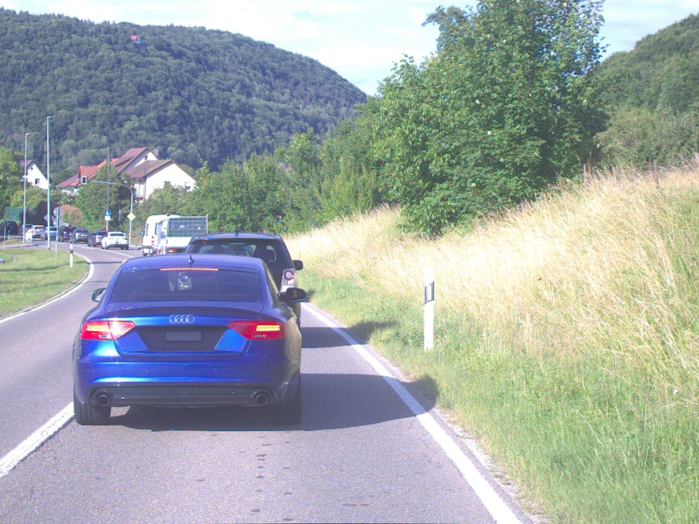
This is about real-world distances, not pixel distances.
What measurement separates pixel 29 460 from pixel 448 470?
113 inches

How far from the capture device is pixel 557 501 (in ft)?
28.4

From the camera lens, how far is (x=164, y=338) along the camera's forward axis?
1112 cm

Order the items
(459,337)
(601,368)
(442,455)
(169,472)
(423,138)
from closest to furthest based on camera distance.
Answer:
(169,472), (442,455), (601,368), (459,337), (423,138)

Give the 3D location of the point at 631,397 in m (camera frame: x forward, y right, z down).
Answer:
(12.39, 2.32, 1.11)

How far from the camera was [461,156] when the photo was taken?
46381 millimetres

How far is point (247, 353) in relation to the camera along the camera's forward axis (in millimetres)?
11131

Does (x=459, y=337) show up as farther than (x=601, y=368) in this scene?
Yes

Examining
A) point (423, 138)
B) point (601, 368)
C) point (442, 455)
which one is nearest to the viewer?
point (442, 455)

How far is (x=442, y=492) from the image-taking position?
30.0 feet

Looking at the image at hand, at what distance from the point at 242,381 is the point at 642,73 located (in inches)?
1240

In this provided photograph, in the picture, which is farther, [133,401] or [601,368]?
[601,368]

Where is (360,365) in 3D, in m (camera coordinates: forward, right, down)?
(18.30, 0.13, 1.26)

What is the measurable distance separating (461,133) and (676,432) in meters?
37.9

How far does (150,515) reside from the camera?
26.9 ft

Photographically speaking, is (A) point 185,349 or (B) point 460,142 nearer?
(A) point 185,349

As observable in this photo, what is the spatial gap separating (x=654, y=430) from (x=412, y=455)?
1.71 meters

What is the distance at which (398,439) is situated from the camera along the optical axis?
11.5 m

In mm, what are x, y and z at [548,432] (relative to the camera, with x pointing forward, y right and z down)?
(10934, 1447, 1232)

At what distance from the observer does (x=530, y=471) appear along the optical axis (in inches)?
378

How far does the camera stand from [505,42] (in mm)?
41108

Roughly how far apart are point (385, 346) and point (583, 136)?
802 inches

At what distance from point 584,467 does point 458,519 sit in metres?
1.29
